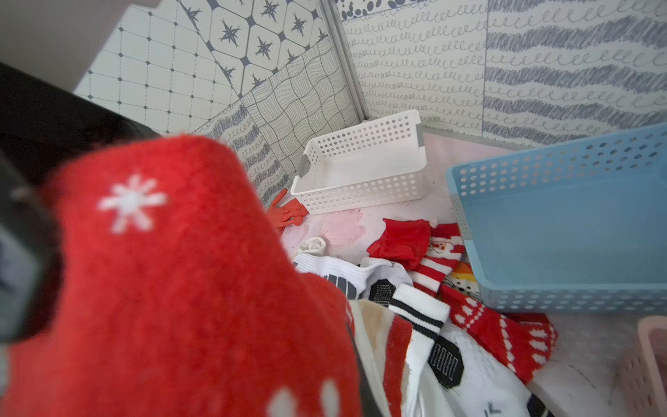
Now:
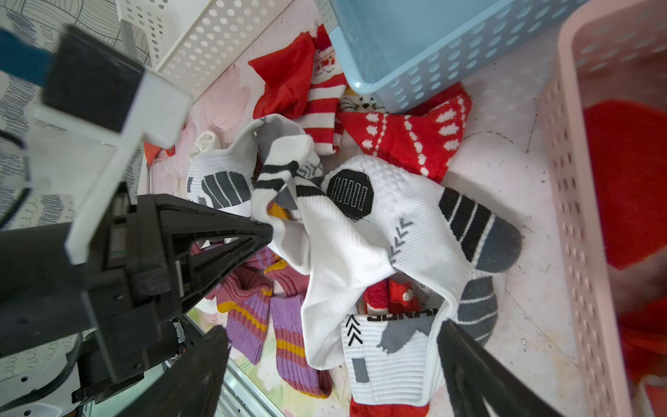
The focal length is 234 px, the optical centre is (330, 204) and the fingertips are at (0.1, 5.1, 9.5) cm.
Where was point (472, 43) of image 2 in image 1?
[565, 296]
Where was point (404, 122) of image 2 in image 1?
[500, 319]
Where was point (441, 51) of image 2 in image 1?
[545, 291]
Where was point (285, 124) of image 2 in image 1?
[402, 273]
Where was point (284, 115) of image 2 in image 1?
[403, 267]
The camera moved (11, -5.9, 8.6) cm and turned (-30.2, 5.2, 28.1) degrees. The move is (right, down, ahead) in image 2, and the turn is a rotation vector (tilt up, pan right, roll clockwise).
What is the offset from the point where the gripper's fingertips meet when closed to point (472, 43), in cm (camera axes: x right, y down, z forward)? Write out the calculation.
In image 1: (565, 296)
Lens distortion: small
With the camera's turn undone = (565, 296) rotated by (30.2, -5.2, -28.1) degrees = (524, 58)
Disparity in x = 524 - 472 = 52 px
Pixels from centre = 524 - 330 = 194 px
Depth = (focal length · move right - pixels from centre · move ahead) / disparity = (234 · 11 - 194 · 8.6) / 52 = (2574 - 1668.4) / 52 = 905.6 / 52 = 17.4 cm
Right of the camera ≈ 10.7 cm
Down from the camera ≈ -11.2 cm
Offset = (right, down, depth) - fingertips = (10.7, -11.2, 17.4) - (0.1, 5.1, 9.5) = (10.6, -16.3, 7.9) cm
If I closed now, would that point be between the fingertips? no
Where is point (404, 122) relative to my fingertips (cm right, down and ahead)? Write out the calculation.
In image 1: (500, 319)
Lens distortion: small
With the camera's turn undone = (500, 319) rotated by (30.2, -5.2, -28.1) degrees = (469, 110)
Disparity in x = 469 - 404 = 65 px
Pixels from centre = 469 - 330 = 139 px
Depth = (focal length · move right - pixels from centre · move ahead) / disparity = (234 · 11 - 139 · 8.6) / 65 = (2574 - 1195.4) / 65 = 1378.6 / 65 = 21.2 cm
Right of the camera ≈ 6.7 cm
Down from the camera ≈ -6.8 cm
Offset = (right, down, depth) - fingertips = (6.7, -6.8, 21.2) - (0.1, 5.1, 9.5) = (6.6, -11.9, 11.7) cm
If I closed now, would that point be between the fingertips? no
